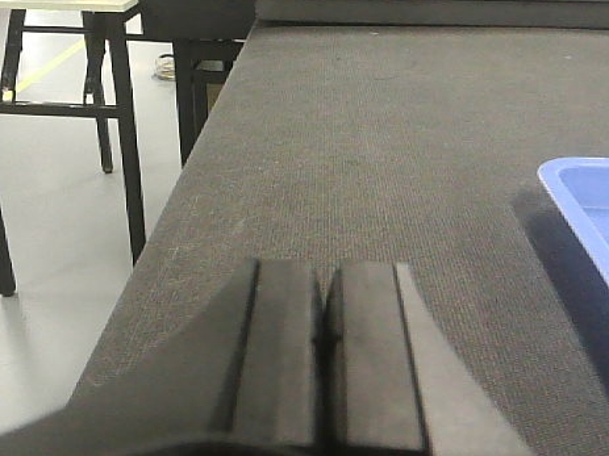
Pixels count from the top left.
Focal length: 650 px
camera depth of pixel 332,0 (mm) = 971
more distant of pixel 208,20 / pixel 382,422 = pixel 208,20
sensor-to-pixel 146,13 distance (mm) = 1212
farther from lens, pixel 69,222 or pixel 500,396 = pixel 69,222
direct distance pixel 146,13–pixel 332,0 (mm) = 423
pixel 147,339 → pixel 382,422 length (mm) = 282
3D dist pixel 69,222 to pixel 208,20 (mm) = 1346
pixel 147,339 depth estimate (mm) = 342
